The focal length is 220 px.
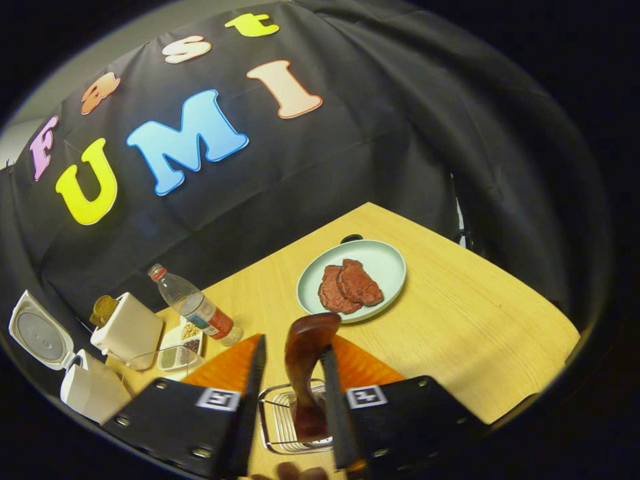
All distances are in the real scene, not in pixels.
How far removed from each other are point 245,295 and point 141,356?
14.00 inches

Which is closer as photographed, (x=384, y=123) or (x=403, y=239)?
(x=403, y=239)

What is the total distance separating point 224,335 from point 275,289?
6.68 inches

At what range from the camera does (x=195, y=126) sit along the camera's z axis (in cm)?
52.1

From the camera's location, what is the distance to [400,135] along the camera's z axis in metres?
0.688

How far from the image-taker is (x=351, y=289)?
0.345m

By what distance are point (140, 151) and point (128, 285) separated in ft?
1.941

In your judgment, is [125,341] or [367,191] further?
[367,191]

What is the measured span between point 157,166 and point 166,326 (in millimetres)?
593

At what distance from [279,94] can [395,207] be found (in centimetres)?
61.6

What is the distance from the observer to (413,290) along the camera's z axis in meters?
0.322

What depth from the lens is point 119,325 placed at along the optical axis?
0.313 metres

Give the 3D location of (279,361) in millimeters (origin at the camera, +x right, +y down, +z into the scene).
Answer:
(-60, 224, 296)

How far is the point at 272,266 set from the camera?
0.571 metres

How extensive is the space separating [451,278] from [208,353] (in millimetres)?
497

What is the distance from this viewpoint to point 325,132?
0.640 meters

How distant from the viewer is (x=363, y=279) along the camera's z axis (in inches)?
14.10

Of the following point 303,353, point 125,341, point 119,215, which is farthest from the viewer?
point 119,215

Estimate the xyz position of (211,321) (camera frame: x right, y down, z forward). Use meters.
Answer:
(-0.191, 0.168, 0.327)

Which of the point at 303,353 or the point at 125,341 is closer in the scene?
the point at 303,353

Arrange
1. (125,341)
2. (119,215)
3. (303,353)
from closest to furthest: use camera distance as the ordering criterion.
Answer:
(303,353)
(125,341)
(119,215)

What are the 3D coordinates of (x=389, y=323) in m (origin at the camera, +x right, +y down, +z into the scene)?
(0.106, 0.138, 0.289)

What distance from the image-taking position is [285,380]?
10.13 inches
